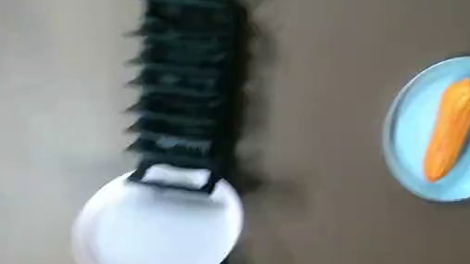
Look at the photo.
I'm about to grab the corn. How wide is it? Reply in plain English.
Answer: From the image, the width of the corn is estimated at 4.5 cm.
Measure longest side of the corn. Reply in plain English.
Answer: The longest visible dimension of the corn is 13.3 cm.
